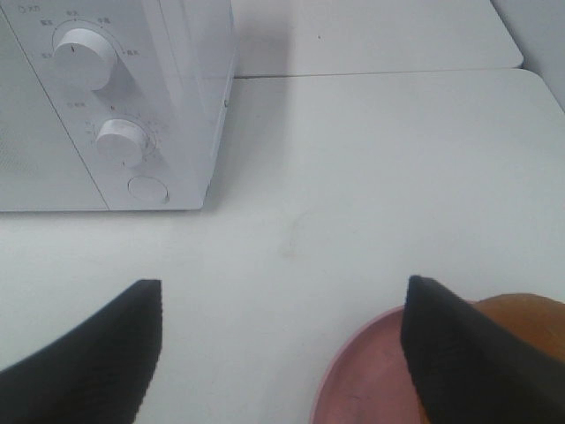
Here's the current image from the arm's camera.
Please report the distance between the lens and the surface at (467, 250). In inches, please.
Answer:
That's 15.2 inches.
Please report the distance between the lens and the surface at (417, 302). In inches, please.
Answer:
That's 4.3 inches.
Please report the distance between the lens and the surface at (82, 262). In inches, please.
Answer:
That's 15.7 inches.
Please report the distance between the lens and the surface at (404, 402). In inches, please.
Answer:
That's 11.9 inches.
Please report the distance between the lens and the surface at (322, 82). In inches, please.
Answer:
That's 22.3 inches.
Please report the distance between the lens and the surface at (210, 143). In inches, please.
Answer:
That's 17.1 inches.
